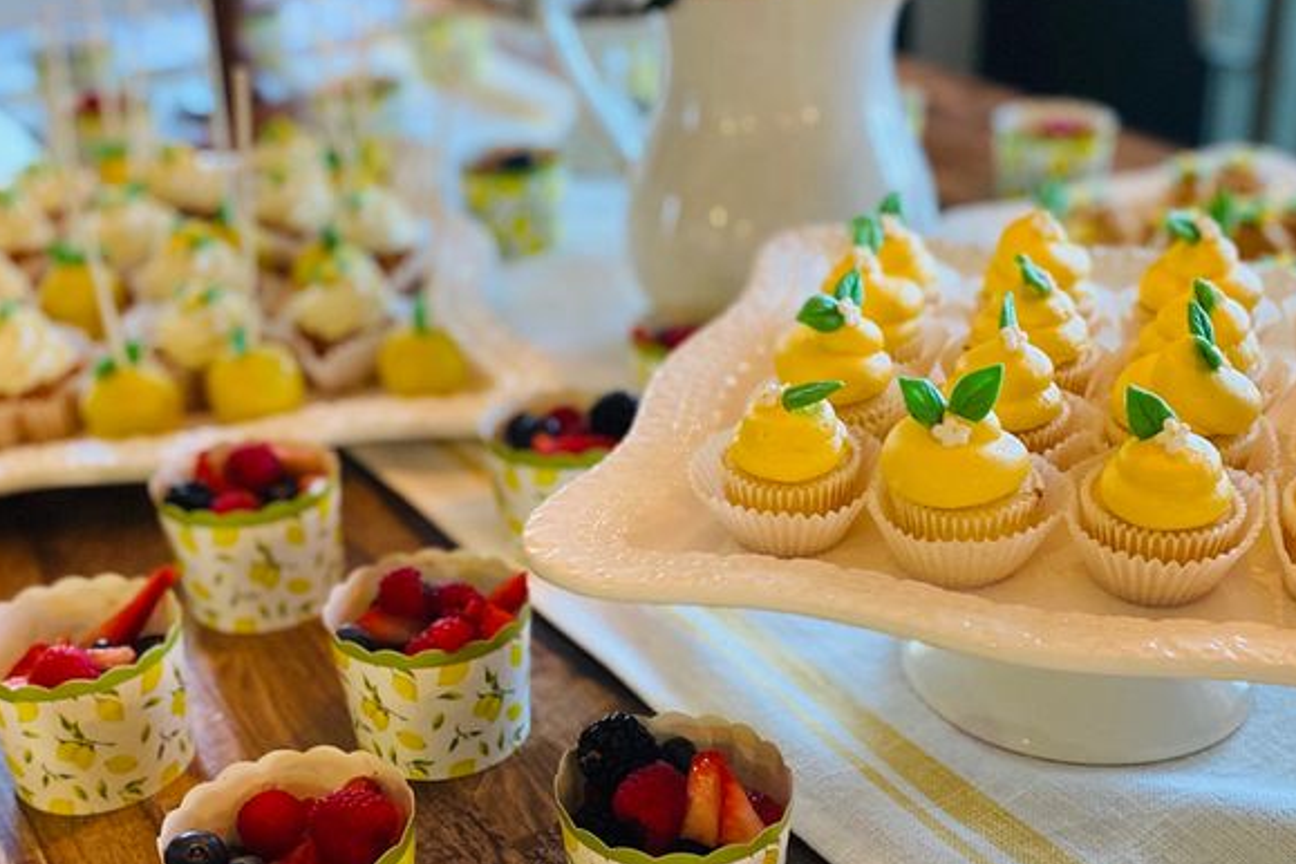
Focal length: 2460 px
(1) How long is the swirl of yellow frosting located at x=954, y=464, measured along its longest visible side? Use centimetres. Roughly is fine. Digits only.
Solution: 4
(2) How far is the cake stand pedestal located at x=1075, y=706 from me, looking through this camera? Use centimetres. Roughly is fine. Digits only.
Solution: 72
(3) What's the z-distance of the cup of mixed berries located at x=674, y=847 from the camera? Use centimetres. Roughly is fine. Digits only.
Solution: 63
(4) What's the end-to-end length of the cake stand pedestal located at x=1075, y=706? Use centimetres. Roughly is fine. Digits only.
Solution: 10
